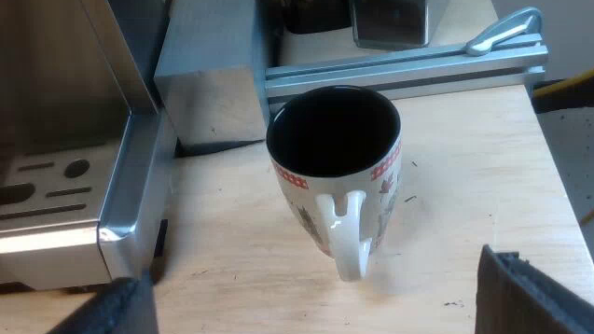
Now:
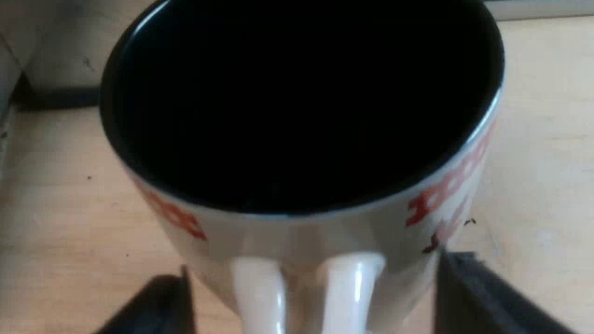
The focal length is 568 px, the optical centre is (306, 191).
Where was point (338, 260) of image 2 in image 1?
[350, 193]
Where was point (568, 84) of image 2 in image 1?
[465, 125]
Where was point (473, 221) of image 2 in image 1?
[415, 197]
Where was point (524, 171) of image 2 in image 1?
[440, 170]
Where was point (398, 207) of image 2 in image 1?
[367, 174]
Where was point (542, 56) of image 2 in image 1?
[452, 111]
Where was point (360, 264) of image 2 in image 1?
[357, 194]
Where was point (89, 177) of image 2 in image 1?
[220, 189]
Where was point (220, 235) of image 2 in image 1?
[313, 187]
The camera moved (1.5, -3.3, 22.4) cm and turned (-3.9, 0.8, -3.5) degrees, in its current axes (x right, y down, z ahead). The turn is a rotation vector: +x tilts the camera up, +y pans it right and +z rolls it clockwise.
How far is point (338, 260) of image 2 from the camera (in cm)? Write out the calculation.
Same point in image 1: (350, 193)
Lens distortion: small
With the camera's turn undone = (350, 193) rotated by (3.9, -0.8, 3.5) degrees = (343, 157)
Disparity in y = 157 − 260 = -103 px
Pixels from centre = 157 − 191 = -34 px
Depth = (focal length × move down − pixels from centre × move ahead) / disparity = (568 × (-3.3) − (-34) × 22.4) / (-103) = (-1874.4 − (-761.6)) / (-103) = -1112.8 / (-103) = 10.8 cm
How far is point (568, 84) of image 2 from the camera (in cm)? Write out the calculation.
Same point in image 1: (465, 125)
Lens distortion: small
With the camera's turn undone = (465, 125) rotated by (3.9, -0.8, 3.5) degrees = (463, 95)
Disparity in x = 463 − 568 = -105 px
Pixels from centre = 463 − 306 = 157 px
Depth = (focal length × move right − pixels from centre × move ahead) / disparity = (568 × 1.5 − 157 × 22.4) / (-105) = (852 − 3516.8) / (-105) = -2664.8 / (-105) = 25.4 cm
